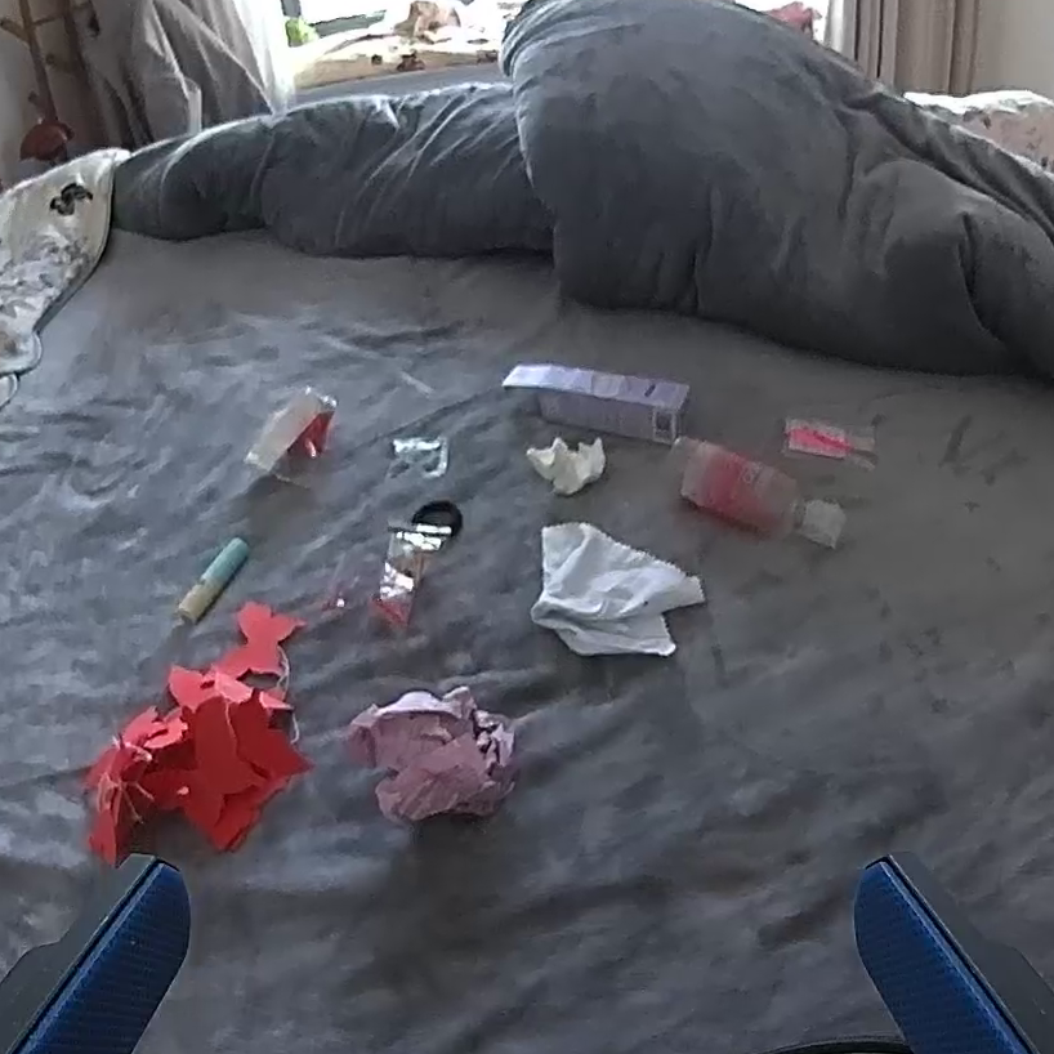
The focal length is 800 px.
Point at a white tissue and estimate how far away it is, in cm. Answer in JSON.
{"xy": [607, 606], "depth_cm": 45.5}
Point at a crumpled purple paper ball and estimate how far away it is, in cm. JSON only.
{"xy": [440, 755], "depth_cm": 35.6}
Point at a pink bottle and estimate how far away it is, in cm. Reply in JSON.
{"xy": [738, 485], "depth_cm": 48.6}
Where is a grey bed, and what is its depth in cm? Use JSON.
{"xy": [771, 891], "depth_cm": 33.9}
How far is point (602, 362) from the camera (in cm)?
66.5
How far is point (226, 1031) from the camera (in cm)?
31.0
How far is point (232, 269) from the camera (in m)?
0.906
